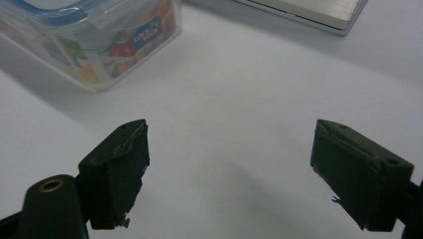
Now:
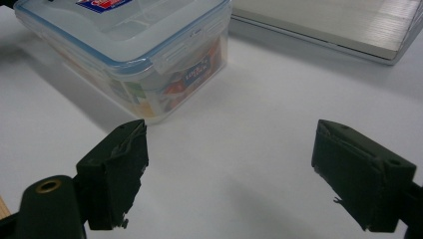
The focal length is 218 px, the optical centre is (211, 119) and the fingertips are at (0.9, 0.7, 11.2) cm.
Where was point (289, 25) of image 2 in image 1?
out of view
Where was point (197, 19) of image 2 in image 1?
out of view
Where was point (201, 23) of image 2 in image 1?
out of view
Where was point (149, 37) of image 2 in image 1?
out of view
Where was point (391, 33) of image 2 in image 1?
[344, 4]
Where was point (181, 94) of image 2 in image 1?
[130, 58]
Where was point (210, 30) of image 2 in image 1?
out of view
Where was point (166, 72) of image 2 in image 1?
[107, 28]
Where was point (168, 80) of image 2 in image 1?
[111, 39]
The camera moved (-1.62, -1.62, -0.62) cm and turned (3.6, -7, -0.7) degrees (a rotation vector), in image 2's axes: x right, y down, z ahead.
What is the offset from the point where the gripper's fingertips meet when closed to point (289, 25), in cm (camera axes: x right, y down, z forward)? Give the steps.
Same point in image 1: out of view, so can't triangulate
Estimated depth ≈ 24.6 cm
Right of the camera ≈ 9.0 cm
Down from the camera ≈ -10.7 cm
Offset = (right, down, depth) − fingertips = (9.0, -10.7, 24.6) − (0.9, 0.7, 11.2) = (8.1, -11.4, 13.4) cm
Between the fingers? no
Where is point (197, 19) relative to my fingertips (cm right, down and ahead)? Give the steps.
Same point in image 1: out of view, so can't triangulate
Estimated depth ≈ 15.9 cm
Right of the camera = (x − centre x) × depth / focal length = (197 − 211) × 15.9 / 218 = -1.0 cm
Down from the camera = (y − centre y) × depth / focal length = (19 − 119) × 15.9 / 218 = -7.3 cm
Offset = (right, down, depth) − fingertips = (-1.0, -7.3, 15.9) − (0.9, 0.7, 11.2) = (-1.9, -8.0, 4.7) cm
Between the fingers? no
